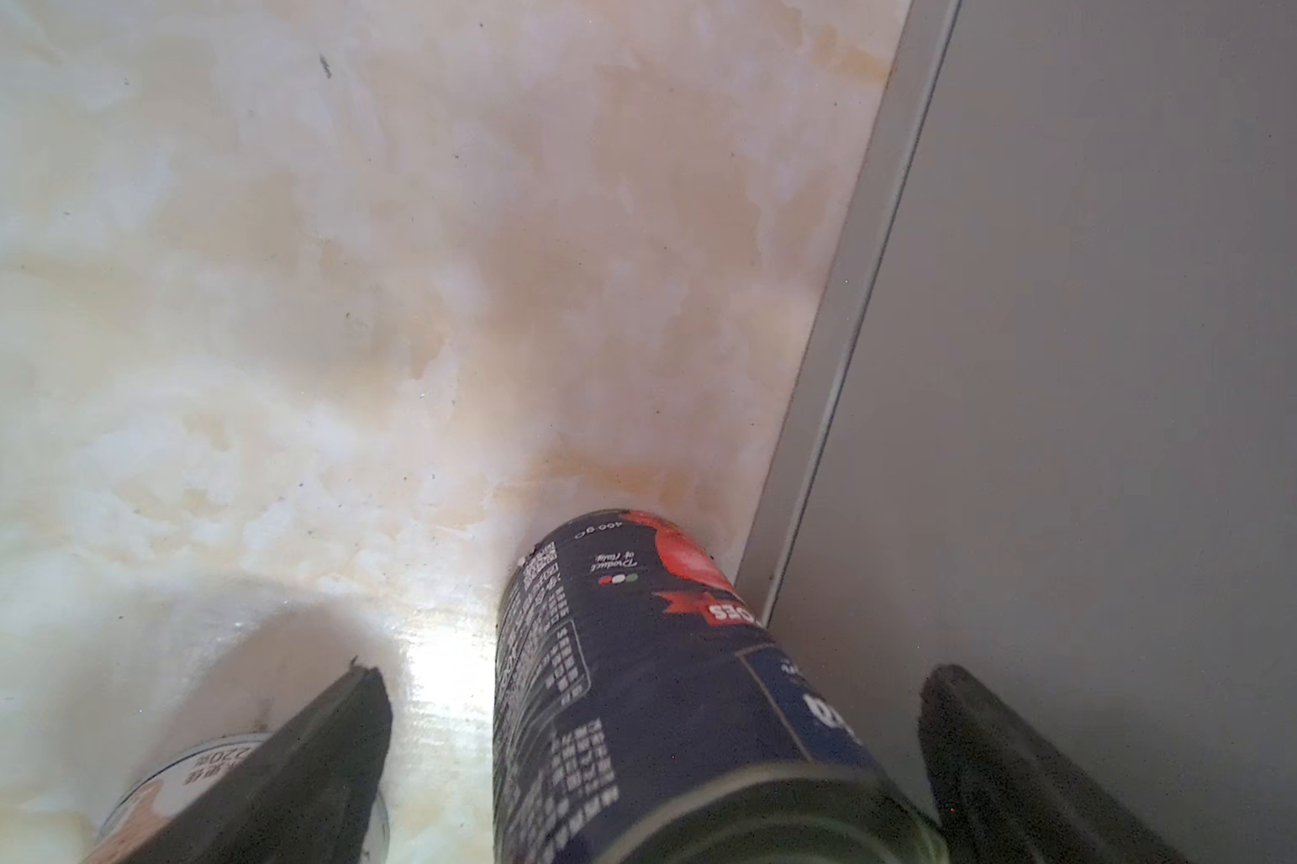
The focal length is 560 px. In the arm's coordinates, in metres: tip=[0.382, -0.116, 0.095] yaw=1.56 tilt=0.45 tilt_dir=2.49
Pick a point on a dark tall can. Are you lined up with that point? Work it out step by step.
Dark tall can: pixel (687, 783)
Going straight down, the gripper lands at: (643, 708)
Gap right in the image ≈ 0.002 m
Gap up in the image ≈ -0.003 m
Image right, in the arm's axes = (cos(yaw), sin(yaw)) = (cos(1.56), sin(1.56)) = (0.011, 1.000)
Image up, in the arm's axes = (-sin(yaw), cos(yaw)) = (-1.000, 0.011)
Move = gap right * image right + gap up * image up = 0.002 * (0.011, 1.000) + (-0.003) * (-1.000, 0.011) = (0.003, 0.002) m
Goal = tip + move = (0.382, -0.116) + (0.003, 0.002) = (0.385, -0.114) m
Length of the move = sqrt(0.003^2 + 0.002^2) = 0.004 m
Lined up (within 0.02 m)? 0.004 < 0.02, so yes
